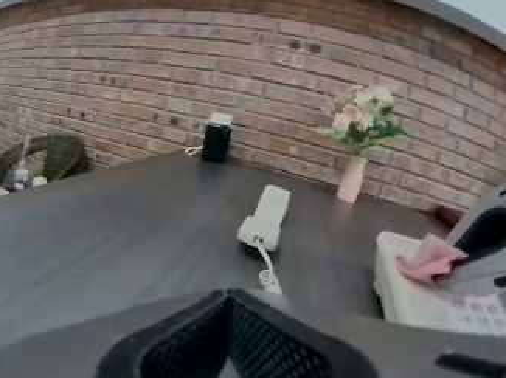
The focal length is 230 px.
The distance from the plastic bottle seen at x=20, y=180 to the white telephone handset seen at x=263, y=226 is one hundred fourteen centimetres.
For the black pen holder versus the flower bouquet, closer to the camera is the flower bouquet.
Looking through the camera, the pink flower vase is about sixty-two centimetres away.
